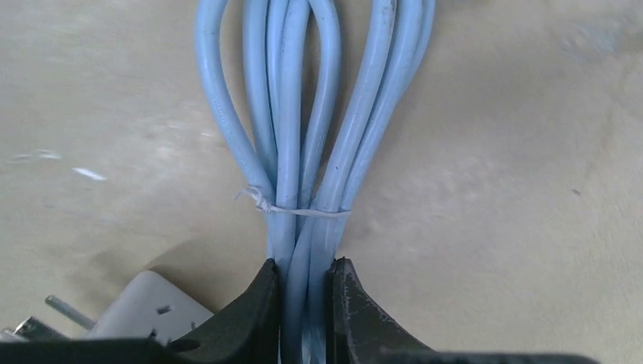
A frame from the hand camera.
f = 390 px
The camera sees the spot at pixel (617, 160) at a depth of 0.159 metres.
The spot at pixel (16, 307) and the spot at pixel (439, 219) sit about 0.176 metres from each other.
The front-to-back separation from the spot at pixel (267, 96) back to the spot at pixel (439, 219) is 0.028 metres.
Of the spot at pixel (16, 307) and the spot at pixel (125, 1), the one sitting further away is the spot at pixel (16, 307).
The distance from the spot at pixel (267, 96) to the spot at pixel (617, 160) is 0.145 metres.
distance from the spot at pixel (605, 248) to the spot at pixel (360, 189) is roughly 0.117 metres
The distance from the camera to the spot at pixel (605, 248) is 0.171 metres.
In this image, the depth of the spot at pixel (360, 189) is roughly 0.155 metres.
